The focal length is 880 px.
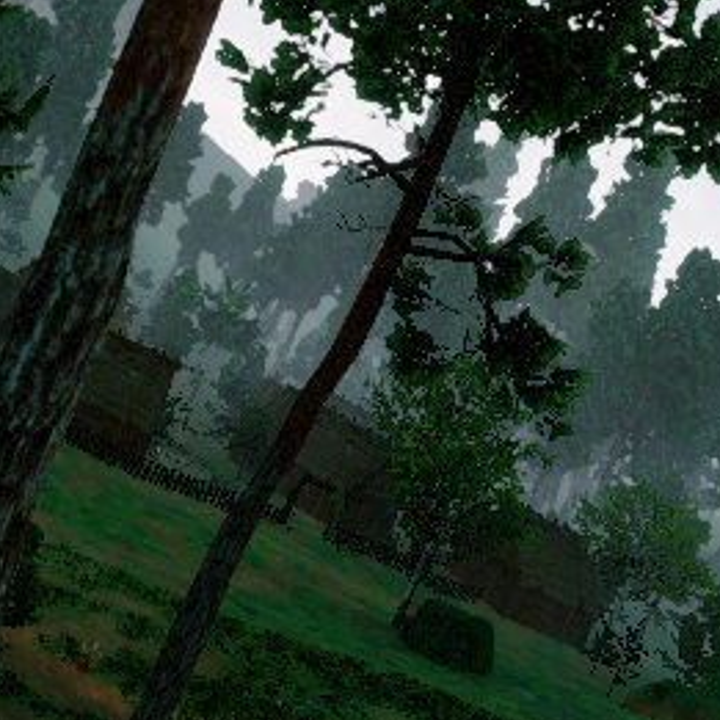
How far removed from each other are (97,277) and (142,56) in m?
2.25

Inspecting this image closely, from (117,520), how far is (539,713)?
792 inches

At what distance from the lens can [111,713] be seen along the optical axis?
24348 mm

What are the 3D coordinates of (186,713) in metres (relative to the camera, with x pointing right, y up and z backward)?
(-5.01, -9.23, -26.03)

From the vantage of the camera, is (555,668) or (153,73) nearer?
(153,73)

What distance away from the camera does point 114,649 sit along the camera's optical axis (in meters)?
29.3

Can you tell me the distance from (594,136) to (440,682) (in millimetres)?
24863

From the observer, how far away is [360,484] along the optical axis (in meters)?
75.9

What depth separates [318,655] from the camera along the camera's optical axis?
1439 inches

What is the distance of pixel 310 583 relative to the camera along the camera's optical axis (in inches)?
2019

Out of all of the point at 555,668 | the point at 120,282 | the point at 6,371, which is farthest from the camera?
the point at 555,668

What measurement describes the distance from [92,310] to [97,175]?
1285 millimetres

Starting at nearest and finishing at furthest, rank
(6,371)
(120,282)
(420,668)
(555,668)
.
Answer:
1. (6,371)
2. (120,282)
3. (420,668)
4. (555,668)

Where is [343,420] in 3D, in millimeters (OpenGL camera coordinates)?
(-2165, -4565, -81352)

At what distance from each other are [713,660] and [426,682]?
45.6 meters

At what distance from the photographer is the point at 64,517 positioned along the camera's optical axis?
42.1 m

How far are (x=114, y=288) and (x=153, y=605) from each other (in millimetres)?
28939

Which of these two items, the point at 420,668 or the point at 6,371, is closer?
the point at 6,371

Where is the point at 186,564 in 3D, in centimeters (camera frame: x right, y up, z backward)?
(-878, -948, -4499)

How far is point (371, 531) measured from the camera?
74479mm

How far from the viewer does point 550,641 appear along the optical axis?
80006 millimetres

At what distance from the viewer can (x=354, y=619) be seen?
47.3 m
